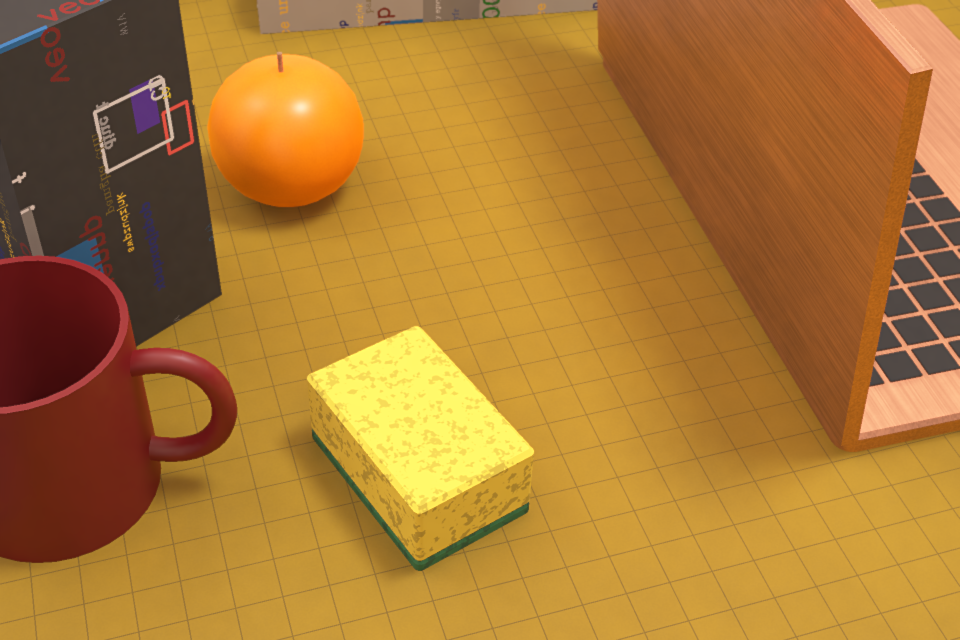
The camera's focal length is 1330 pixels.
Prompt: Is the point at <512, 371> or the laptop at <817, 186> the nearer one?
Response: laptop at <817, 186>

Prompt: distance from camera to the sponge at <420, 446>? Measure in m.
Response: 0.520

Prompt: Could you tell me how far apart the point at <765, 57> and the laptop at <817, 186> really are? Measure in m.
Response: 0.060

Prompt: Estimate the distance from the camera to the mug at <88, 429>. Measure in m.
Response: 0.487

Prompt: Is the gap between the camera and the point at <844, 113> smaller than 0.2 m? Answer yes or no.
Response: no

Prompt: What's the z-distance of the point at <471, 422> from the camera? Measure in m.
Response: 0.530

